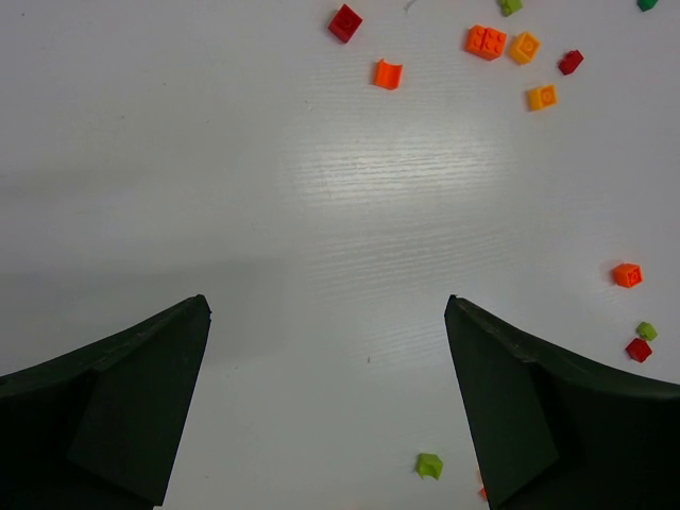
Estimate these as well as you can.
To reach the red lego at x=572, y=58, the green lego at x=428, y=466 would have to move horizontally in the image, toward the right.
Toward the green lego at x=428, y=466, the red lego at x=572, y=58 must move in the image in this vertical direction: down.
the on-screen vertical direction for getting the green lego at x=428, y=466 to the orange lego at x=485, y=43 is up
